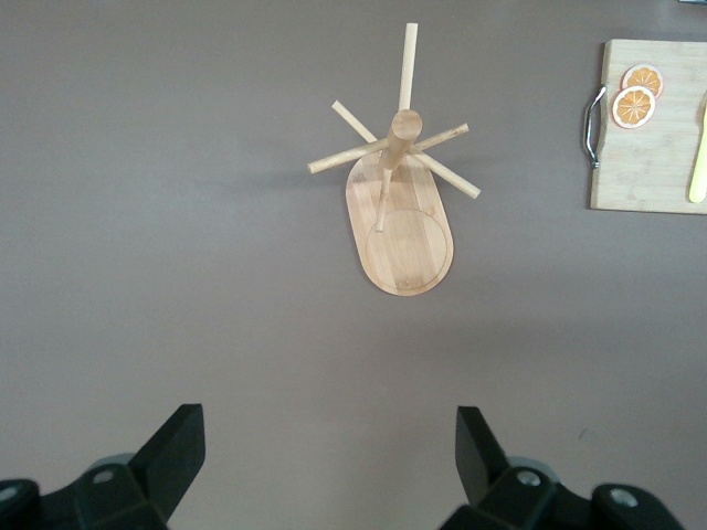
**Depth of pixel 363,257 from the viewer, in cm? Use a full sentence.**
Pixel 363,257 has a depth from the camera of 62.9 centimetres.

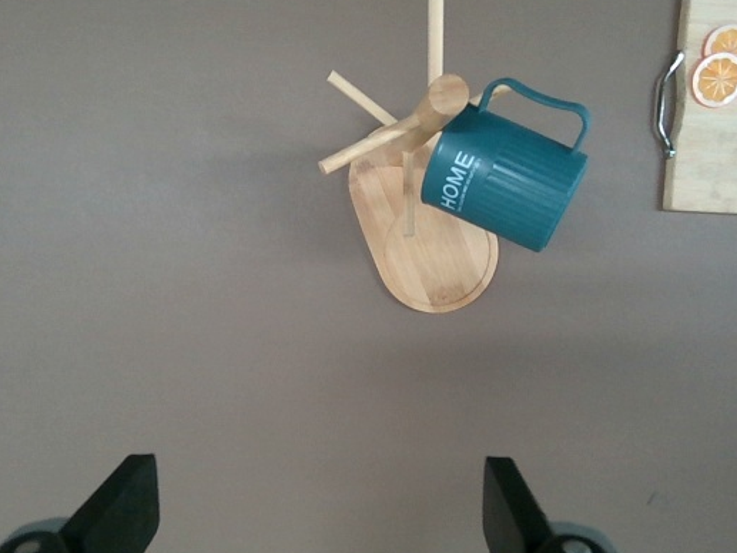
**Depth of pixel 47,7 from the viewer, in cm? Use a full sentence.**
Pixel 47,7 has a depth from the camera of 57.9 centimetres.

